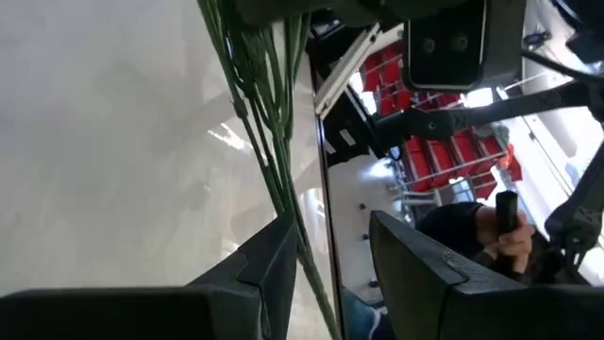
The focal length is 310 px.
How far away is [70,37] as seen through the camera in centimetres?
11.7

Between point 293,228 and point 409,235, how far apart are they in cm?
3.3

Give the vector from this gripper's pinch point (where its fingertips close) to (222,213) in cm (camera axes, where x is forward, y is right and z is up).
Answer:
(4.8, -5.3, -0.2)

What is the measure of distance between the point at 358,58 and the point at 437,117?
9.20 inches

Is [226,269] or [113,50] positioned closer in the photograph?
[226,269]

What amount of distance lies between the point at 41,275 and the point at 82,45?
88 millimetres

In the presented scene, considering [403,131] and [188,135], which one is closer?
[188,135]

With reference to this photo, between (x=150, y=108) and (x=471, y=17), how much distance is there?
144 mm

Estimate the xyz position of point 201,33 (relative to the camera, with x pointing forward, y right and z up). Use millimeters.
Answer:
(197, -67, 90)

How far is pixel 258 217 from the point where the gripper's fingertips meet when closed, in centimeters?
8.5

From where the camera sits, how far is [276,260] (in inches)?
2.77

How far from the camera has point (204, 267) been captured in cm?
13.6

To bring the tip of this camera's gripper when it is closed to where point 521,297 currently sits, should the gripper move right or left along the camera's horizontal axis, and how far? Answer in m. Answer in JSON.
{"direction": "right", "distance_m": 0.019}

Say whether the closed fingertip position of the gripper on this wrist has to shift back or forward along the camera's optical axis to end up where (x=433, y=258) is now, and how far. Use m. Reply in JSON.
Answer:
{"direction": "back", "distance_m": 0.040}

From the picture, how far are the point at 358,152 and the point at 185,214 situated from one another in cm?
51.8

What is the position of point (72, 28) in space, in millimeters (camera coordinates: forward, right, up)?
(119, -92, 57)

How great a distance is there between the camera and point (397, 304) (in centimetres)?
8.0

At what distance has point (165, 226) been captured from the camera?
12.6cm

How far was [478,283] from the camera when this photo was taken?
58 millimetres

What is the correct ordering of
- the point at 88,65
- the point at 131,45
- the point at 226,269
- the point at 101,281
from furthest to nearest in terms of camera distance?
the point at 131,45 → the point at 88,65 → the point at 101,281 → the point at 226,269

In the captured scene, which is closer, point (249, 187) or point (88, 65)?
point (88, 65)

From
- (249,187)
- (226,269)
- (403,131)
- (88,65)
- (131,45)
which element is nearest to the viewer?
(226,269)

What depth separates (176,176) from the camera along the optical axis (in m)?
0.140

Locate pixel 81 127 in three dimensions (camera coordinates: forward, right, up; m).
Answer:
(0.110, -0.081, 0.016)

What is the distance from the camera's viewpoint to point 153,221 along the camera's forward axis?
0.122m

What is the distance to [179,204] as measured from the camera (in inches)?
5.37

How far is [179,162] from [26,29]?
0.070 m
